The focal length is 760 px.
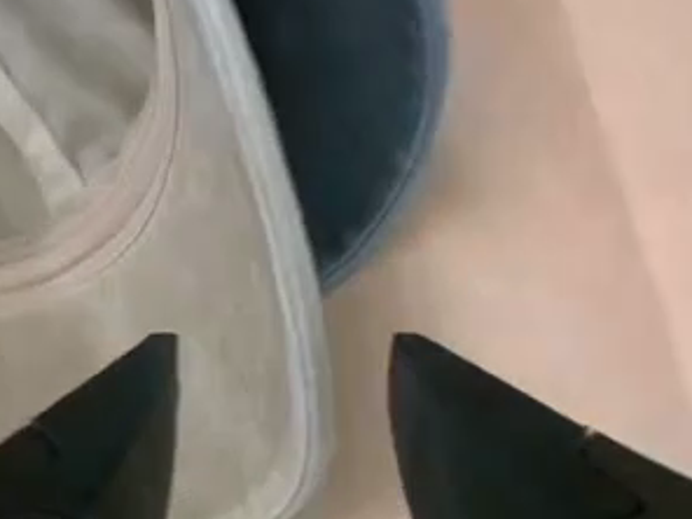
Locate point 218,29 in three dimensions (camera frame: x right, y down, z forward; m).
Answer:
(-0.023, -0.041, 0.131)

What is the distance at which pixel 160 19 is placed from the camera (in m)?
0.158

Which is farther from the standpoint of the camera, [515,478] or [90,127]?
[90,127]

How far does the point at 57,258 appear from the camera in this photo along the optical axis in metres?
0.185

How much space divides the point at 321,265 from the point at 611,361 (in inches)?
2.64

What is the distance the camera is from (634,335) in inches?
6.68

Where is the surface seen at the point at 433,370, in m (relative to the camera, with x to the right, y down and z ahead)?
(0.010, 0.014, 0.097)

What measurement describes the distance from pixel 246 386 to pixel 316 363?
0.101 feet

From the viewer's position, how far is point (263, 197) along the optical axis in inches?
5.10

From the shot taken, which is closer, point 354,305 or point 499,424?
point 499,424

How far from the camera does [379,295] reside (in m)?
0.193

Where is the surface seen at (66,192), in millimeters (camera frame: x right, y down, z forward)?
(-75, -18, 195)

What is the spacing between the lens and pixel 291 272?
13.0cm

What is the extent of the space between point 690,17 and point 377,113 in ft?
0.273

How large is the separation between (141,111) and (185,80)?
0.117ft

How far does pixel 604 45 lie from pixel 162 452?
15.9 centimetres

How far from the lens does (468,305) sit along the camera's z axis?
0.603ft

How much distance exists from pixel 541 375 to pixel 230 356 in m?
0.067

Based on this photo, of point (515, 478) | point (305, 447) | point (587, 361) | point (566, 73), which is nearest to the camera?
point (515, 478)

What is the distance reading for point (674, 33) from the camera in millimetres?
195

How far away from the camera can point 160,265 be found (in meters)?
0.171

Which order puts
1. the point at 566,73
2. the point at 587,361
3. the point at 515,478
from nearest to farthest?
1. the point at 515,478
2. the point at 587,361
3. the point at 566,73

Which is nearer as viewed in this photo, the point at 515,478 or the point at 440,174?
the point at 515,478
